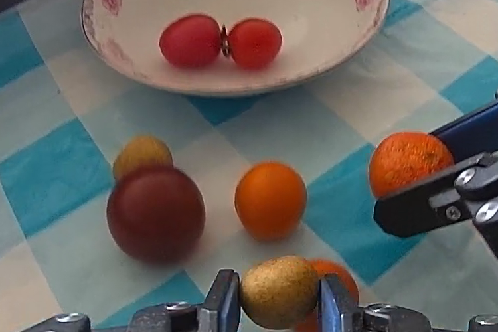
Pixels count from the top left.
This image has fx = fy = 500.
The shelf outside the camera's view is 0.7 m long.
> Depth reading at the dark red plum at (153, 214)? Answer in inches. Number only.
7
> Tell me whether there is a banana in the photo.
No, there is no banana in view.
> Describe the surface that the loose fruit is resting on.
A blue and white checkered tablecloth.
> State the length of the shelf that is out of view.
0.7 m
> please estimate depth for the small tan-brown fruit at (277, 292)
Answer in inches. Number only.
6
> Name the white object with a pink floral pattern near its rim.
A bowl or dish.
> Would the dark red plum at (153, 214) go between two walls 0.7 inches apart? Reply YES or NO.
NO
